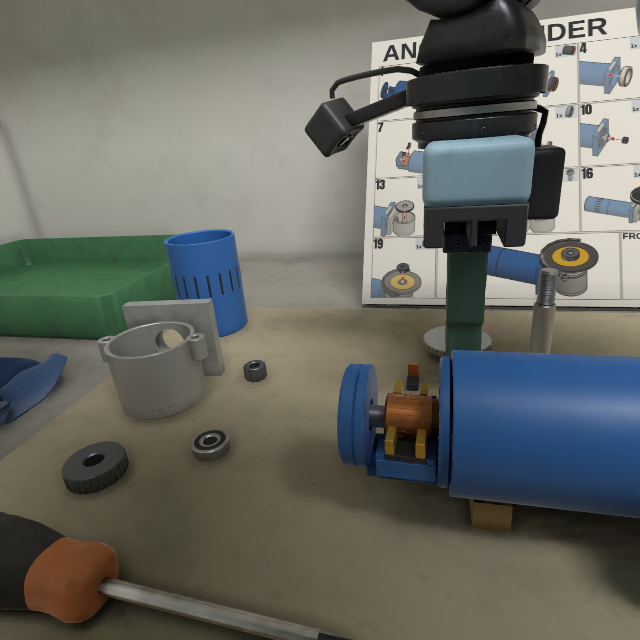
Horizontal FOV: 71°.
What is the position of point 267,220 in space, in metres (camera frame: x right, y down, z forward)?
(-0.081, -0.154, 0.695)

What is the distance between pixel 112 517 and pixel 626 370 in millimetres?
237

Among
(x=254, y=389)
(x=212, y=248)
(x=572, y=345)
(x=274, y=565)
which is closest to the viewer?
(x=274, y=565)

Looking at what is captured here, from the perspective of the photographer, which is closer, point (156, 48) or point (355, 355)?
point (355, 355)

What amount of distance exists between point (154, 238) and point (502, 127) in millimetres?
594

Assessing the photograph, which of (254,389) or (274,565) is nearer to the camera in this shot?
(274,565)

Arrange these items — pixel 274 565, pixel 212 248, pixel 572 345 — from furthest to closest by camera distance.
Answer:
pixel 212 248 > pixel 572 345 > pixel 274 565

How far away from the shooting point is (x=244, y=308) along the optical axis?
428 millimetres

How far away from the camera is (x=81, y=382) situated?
1.246ft

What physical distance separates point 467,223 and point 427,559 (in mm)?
161

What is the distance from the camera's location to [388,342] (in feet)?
1.23

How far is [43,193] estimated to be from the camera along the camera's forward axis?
773 mm

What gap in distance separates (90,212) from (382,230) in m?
0.54

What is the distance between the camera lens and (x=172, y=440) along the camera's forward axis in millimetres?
276

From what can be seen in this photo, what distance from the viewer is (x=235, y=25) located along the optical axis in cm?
59.7

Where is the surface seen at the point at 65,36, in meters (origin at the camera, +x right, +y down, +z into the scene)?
(-0.372, -0.414, 0.657)

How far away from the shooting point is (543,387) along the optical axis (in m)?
0.17

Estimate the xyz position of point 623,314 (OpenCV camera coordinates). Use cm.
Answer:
(26.2, -0.5, 38.8)

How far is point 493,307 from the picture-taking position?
45.0 cm

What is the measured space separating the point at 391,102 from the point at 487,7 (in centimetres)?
6.7

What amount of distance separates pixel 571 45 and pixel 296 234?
0.40 metres

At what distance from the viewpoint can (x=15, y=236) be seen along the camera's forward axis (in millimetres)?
767

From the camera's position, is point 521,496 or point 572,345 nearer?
point 521,496
